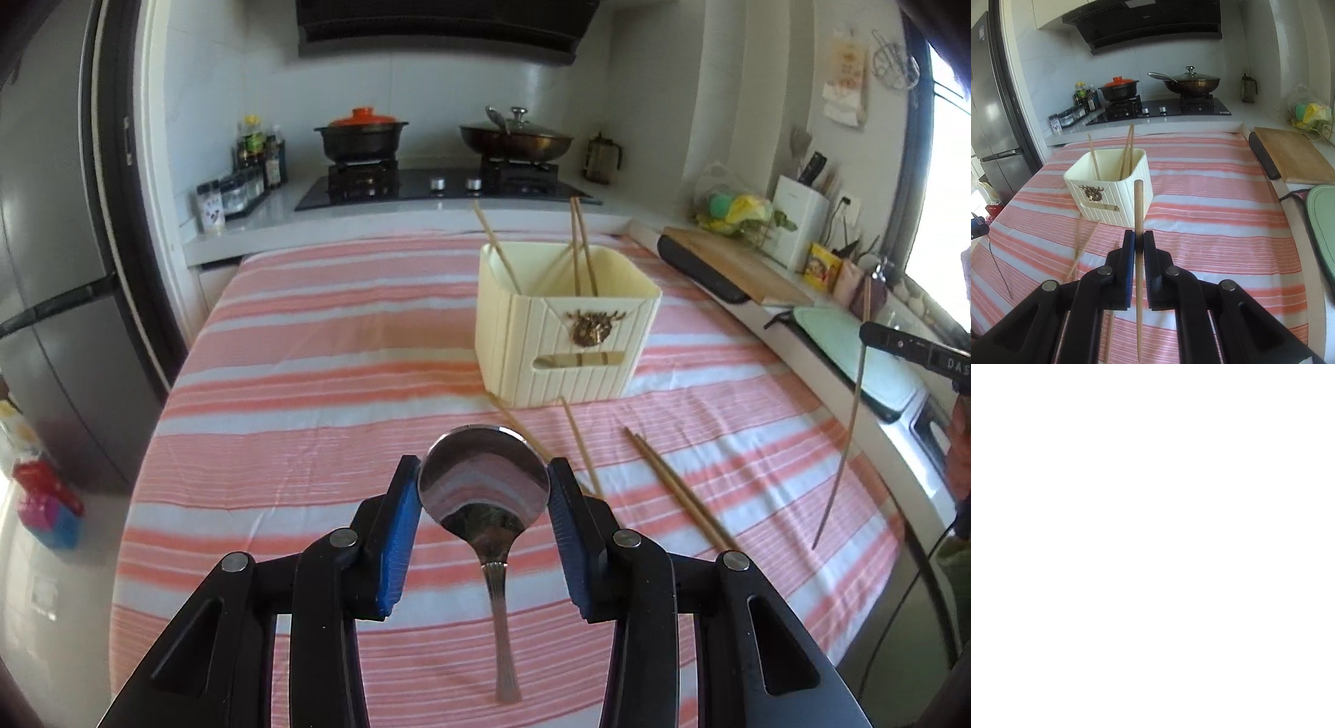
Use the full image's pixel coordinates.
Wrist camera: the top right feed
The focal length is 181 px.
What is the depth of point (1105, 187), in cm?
32.3
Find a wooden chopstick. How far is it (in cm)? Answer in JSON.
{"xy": [1139, 201], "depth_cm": 12.9}
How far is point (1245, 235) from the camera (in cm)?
29.9
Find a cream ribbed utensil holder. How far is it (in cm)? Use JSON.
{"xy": [1111, 192], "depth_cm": 32.6}
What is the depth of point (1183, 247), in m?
0.316
